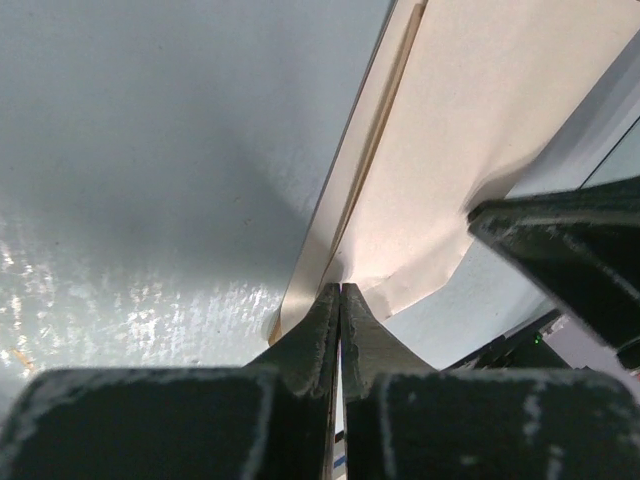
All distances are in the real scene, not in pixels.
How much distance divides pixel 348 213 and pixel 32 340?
82 mm

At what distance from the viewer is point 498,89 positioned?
0.416 ft

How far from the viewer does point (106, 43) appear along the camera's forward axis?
63 mm

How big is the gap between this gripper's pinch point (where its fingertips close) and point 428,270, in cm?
6.1

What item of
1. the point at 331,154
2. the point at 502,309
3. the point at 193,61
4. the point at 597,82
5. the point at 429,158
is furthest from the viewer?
the point at 502,309

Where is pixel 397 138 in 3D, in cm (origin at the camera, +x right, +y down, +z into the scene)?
(2.1, -2.8, 11.6)

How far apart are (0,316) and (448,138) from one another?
0.390 ft

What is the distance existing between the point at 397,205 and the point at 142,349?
8.6 centimetres

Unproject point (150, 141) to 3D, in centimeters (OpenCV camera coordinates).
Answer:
(-3.0, -1.7, 7.8)

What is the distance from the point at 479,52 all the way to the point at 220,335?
4.30 inches

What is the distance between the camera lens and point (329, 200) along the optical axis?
0.12 meters

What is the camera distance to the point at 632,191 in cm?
16.2

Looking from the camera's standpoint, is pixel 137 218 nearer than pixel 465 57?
Yes

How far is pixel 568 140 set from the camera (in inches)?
7.34

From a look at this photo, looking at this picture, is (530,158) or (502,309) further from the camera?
(502,309)

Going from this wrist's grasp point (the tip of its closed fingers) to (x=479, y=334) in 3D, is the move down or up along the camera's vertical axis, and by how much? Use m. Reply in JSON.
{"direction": "down", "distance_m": 0.067}

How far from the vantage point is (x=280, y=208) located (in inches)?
4.31

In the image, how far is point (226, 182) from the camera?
94 mm

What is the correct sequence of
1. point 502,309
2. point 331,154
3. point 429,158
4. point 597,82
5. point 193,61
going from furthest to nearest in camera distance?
point 502,309 > point 597,82 > point 429,158 > point 331,154 > point 193,61

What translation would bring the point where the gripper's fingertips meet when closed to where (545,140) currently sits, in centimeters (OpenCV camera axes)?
(8.5, -6.0, 2.1)

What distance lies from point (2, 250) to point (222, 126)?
0.04m

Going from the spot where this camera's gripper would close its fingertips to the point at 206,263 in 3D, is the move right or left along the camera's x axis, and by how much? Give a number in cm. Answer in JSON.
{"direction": "left", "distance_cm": 3.5}

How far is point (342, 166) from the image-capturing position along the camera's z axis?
0.364 feet

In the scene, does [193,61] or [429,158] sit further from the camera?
[429,158]

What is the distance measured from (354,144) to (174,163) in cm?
4.5

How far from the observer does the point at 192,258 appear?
10.4cm

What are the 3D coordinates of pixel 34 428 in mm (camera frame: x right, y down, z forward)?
(-21, 14, 32)
